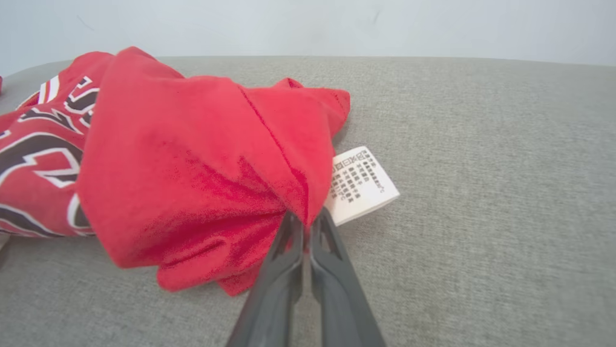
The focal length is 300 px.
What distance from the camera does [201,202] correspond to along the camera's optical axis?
0.333 ft

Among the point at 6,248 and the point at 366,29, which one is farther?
the point at 366,29

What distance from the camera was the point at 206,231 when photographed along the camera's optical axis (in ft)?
0.356

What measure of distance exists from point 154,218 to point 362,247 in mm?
85

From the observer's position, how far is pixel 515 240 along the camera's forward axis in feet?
0.403

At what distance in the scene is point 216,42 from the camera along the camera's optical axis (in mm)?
555

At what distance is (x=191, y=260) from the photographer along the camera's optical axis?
112mm

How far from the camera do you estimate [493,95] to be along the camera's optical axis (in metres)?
0.219

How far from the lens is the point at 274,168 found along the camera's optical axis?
96 millimetres

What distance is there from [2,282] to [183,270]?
0.119m

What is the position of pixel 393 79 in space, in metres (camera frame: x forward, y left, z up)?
(0.259, -0.073, 0.080)

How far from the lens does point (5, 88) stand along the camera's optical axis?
0.382 m

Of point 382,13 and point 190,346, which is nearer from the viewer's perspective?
point 190,346

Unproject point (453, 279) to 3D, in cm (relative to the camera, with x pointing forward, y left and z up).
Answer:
(11.4, -6.0, -4.3)

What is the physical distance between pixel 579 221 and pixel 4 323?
0.898 ft

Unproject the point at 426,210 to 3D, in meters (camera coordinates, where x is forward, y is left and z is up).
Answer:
(0.141, -0.058, -0.018)

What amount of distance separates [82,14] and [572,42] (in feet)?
2.730

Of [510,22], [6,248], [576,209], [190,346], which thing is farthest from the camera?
[510,22]

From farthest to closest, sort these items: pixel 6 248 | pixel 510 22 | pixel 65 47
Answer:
pixel 65 47, pixel 510 22, pixel 6 248

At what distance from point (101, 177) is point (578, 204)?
0.203 metres

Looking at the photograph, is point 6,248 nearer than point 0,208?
No

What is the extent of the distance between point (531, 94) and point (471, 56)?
9.96 inches

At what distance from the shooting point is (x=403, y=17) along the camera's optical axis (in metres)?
0.436
